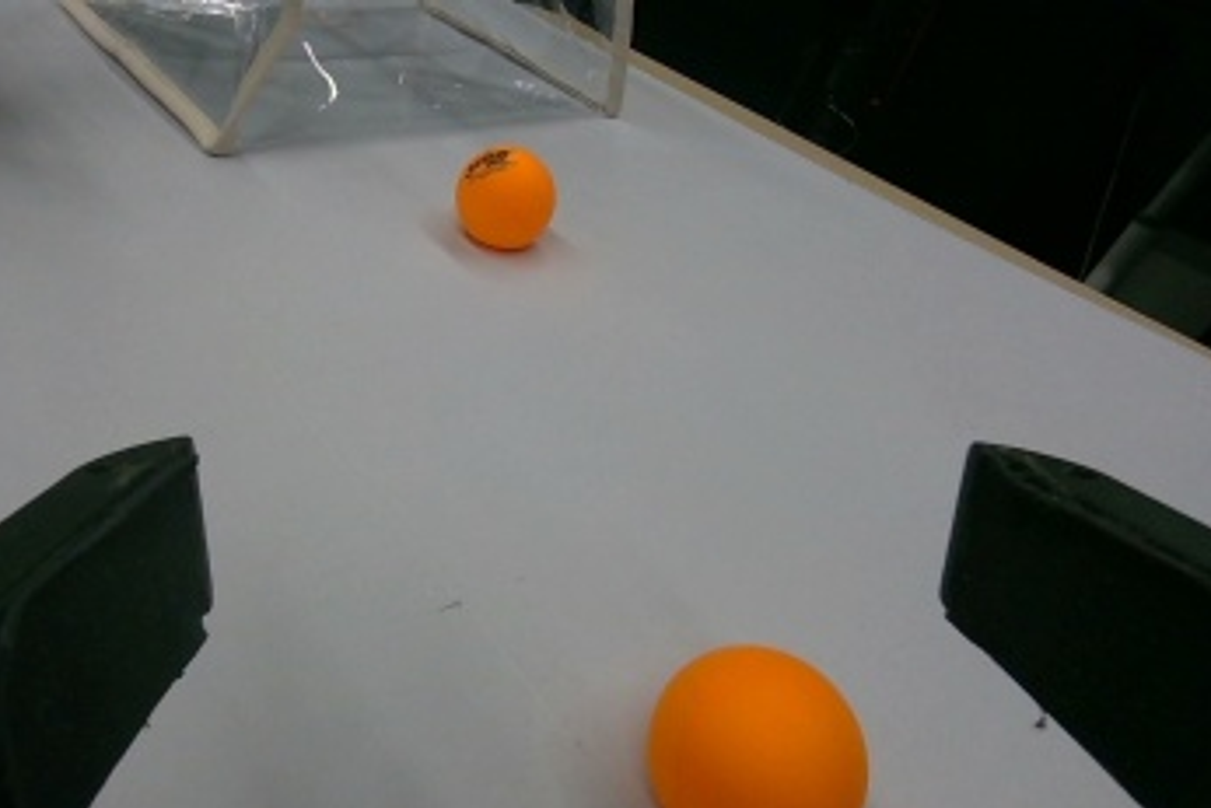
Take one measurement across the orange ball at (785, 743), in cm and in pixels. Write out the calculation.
Physical span: about 3.8 cm
Opposite edges: (649, 743), (862, 743)
Apparent span = 862 - 649 = 213 px
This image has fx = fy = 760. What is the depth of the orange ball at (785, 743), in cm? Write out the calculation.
Distance = focal length * physical span / apparent span = 760 * 3.8 / 213 = 13.6 cm
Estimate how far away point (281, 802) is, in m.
0.14
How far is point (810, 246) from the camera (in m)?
0.37
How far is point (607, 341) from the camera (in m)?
0.28
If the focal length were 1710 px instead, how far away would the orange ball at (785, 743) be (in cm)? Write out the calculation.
Distance = focal length * physical span / apparent span = 1710 * 3.8 / 213 = 30.5 cm
